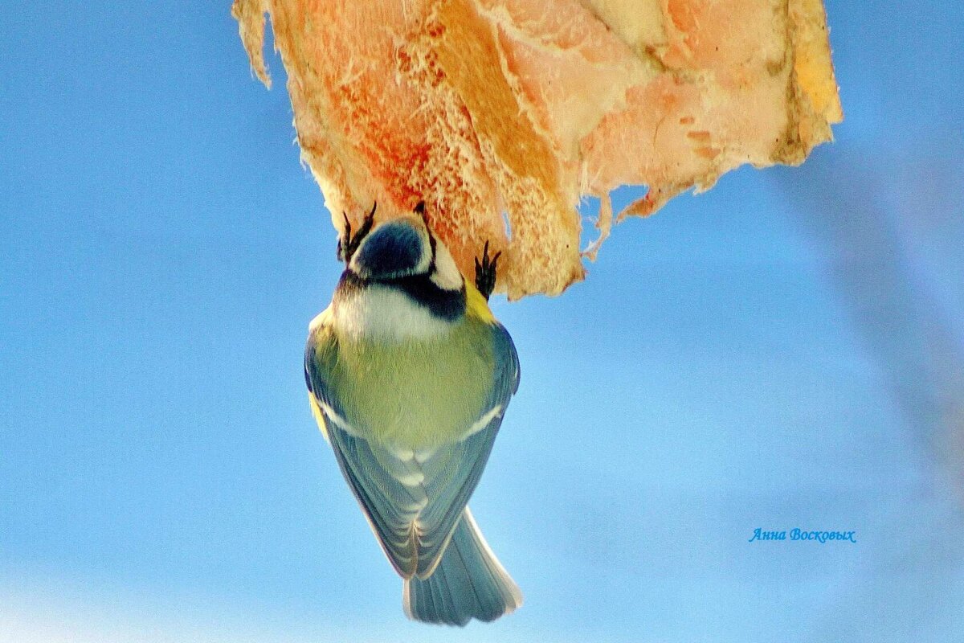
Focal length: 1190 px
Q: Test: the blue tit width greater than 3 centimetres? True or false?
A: true
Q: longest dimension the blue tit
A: ~10.8 centimetres
